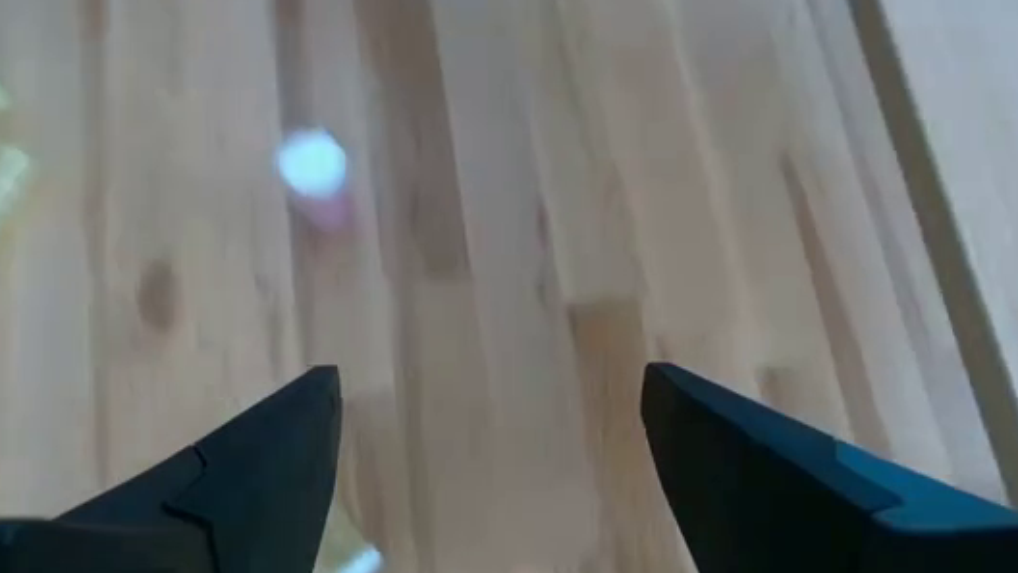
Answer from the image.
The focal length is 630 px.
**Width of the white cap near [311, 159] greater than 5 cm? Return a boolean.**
false

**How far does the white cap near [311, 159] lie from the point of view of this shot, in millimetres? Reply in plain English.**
The z-distance from the camera to the white cap near [311, 159] is 256 mm.

